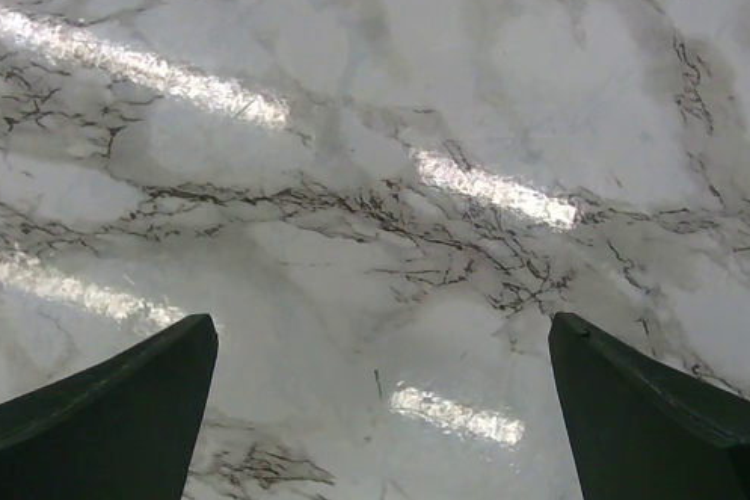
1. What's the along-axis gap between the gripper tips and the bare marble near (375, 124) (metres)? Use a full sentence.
Along the tool axis, the bare marble near (375, 124) sits beyond the tool tip by 0.116 m.
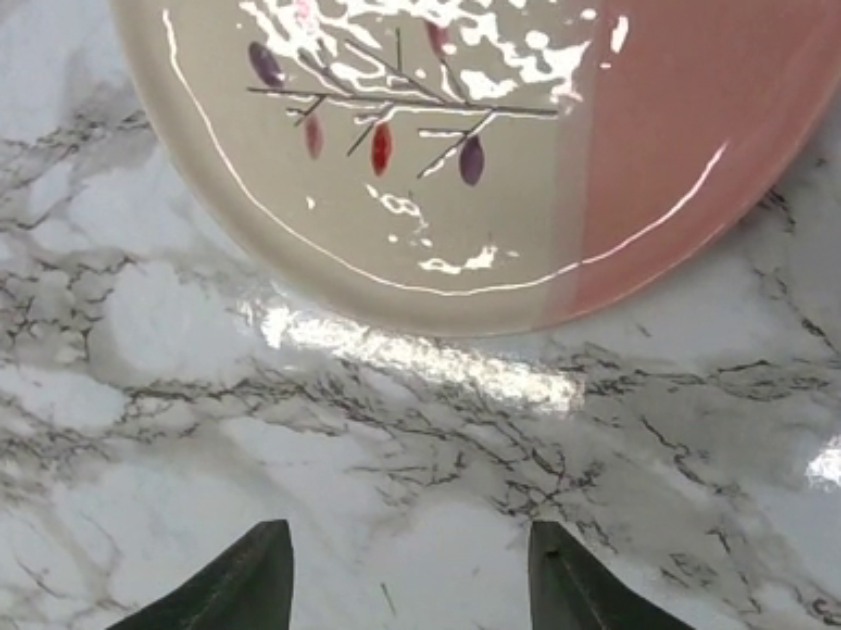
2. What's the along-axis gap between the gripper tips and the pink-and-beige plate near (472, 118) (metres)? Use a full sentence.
Along the tool axis, the pink-and-beige plate near (472, 118) sits beyond the tool tip by 0.123 m.
